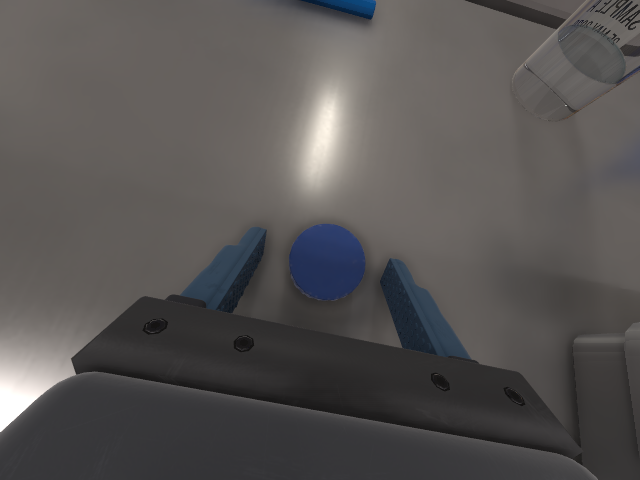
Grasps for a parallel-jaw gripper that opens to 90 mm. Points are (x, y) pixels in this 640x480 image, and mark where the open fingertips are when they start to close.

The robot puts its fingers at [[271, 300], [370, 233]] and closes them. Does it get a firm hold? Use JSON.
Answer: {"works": true}

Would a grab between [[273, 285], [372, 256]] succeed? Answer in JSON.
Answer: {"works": true}

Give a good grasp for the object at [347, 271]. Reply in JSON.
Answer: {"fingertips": [[288, 230], [358, 302]]}

